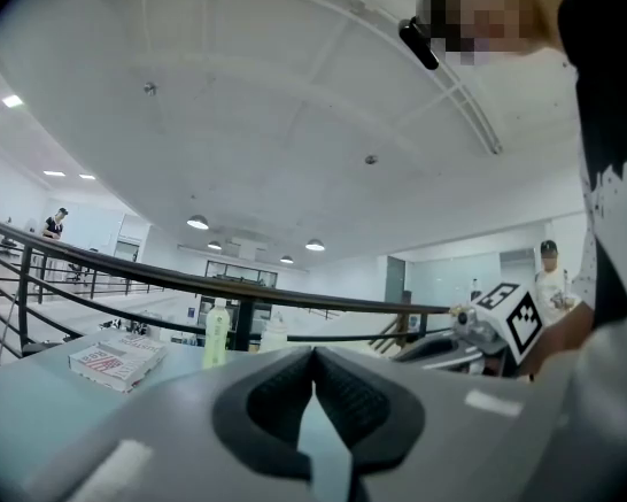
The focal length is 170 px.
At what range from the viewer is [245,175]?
149.76 inches

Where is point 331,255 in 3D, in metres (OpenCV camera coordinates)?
(0.649, 0.165, 6.266)

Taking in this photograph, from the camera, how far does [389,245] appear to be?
13.137 ft

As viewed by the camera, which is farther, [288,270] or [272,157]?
[288,270]

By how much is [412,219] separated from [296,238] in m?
4.481

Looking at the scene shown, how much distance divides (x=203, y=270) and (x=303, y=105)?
21.194 ft

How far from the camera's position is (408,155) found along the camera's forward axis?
2.759 meters

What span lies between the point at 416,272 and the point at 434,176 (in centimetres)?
300.2

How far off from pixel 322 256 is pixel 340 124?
474.6 centimetres

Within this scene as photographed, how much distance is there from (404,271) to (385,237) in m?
1.660

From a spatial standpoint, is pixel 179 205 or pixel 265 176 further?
pixel 179 205

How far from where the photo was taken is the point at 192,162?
129.34 inches

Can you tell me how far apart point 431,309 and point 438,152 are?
2.802 metres

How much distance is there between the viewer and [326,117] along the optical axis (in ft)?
7.684

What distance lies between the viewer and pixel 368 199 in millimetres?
4263

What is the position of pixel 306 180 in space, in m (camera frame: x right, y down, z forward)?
(-0.169, -1.634, 3.896)

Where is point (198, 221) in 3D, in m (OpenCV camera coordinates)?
(-2.632, -0.713, 3.514)

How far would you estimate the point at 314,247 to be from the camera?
4.706 m

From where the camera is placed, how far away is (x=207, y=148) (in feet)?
9.801

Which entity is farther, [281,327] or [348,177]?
[348,177]

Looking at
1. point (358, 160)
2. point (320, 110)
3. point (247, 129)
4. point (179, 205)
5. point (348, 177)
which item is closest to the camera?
point (320, 110)

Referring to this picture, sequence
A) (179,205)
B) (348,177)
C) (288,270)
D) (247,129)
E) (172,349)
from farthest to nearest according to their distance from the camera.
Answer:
(288,270) → (179,205) → (348,177) → (247,129) → (172,349)

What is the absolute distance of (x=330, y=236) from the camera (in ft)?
20.907
